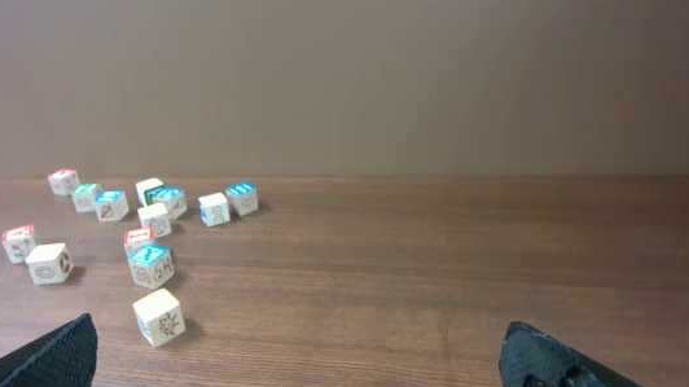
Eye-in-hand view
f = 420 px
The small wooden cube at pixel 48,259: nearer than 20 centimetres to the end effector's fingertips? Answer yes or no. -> No.
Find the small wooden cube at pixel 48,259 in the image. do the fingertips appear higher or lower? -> Lower.
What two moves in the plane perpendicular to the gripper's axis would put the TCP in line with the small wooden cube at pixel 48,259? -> 25.8 centimetres left, 17.2 centimetres down.
